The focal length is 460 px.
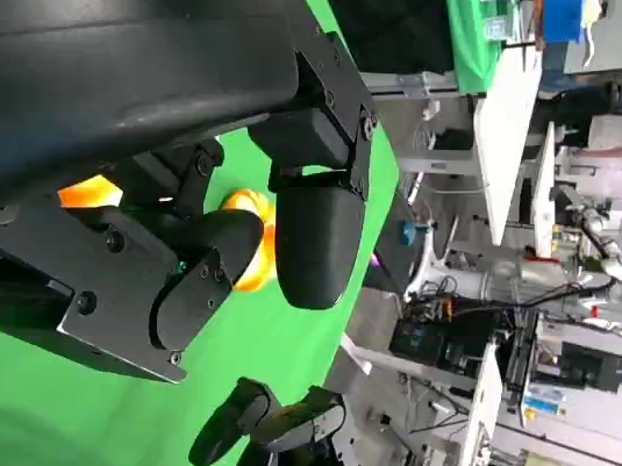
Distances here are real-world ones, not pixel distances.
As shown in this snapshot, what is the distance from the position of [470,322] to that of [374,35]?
2.169 m

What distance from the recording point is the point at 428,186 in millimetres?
2946

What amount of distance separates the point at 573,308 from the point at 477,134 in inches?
69.86

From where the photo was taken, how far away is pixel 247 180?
507 millimetres

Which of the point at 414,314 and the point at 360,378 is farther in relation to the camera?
the point at 414,314

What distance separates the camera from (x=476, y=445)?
1.697m

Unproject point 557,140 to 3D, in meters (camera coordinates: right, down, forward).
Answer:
(1.535, -0.583, 2.839)

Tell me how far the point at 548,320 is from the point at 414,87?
8.126ft

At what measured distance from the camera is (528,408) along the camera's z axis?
2.849 meters

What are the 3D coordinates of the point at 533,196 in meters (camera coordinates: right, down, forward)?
(1.173, -0.192, 2.418)

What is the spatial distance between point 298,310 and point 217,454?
1.085ft

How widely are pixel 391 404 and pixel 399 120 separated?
5.519 ft

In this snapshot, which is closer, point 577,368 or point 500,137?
point 500,137

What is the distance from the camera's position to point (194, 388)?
46.8cm

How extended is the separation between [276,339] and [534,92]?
157.5 cm

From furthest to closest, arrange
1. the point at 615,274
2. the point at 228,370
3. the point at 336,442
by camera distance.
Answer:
the point at 615,274 > the point at 228,370 > the point at 336,442

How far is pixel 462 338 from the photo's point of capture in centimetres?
267.4

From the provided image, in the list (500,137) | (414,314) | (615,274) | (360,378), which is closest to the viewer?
(500,137)

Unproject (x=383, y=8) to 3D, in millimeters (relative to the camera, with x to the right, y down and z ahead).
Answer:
(148, -464, 932)

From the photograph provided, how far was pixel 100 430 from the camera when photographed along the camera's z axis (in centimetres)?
38.2

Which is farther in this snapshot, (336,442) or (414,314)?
(414,314)

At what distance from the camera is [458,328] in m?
2.728

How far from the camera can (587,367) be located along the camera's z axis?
2.781 metres
